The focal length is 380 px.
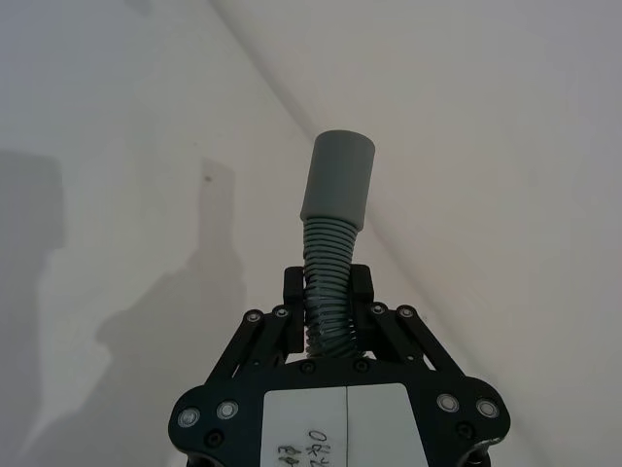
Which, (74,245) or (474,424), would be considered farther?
(74,245)

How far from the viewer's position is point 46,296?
0.187 meters

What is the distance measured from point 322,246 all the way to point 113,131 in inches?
7.08

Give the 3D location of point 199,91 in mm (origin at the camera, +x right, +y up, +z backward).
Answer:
(-97, 121, -324)

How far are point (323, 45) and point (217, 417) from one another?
0.389 metres

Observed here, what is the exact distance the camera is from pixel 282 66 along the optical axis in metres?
0.430

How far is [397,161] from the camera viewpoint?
414 millimetres

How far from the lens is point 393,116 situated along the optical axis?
39.5cm

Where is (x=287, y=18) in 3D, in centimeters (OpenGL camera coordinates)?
(-2.8, 23.1, -40.8)

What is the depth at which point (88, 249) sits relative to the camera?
0.696 feet

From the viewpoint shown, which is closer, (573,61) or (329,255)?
(329,255)

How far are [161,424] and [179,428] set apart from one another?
0.393 feet

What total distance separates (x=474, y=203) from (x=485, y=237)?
0.128 feet

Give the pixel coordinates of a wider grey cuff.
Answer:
(337, 175)

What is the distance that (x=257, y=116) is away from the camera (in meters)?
0.366

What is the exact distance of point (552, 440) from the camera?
1.509 feet

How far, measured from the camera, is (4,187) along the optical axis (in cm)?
19.1
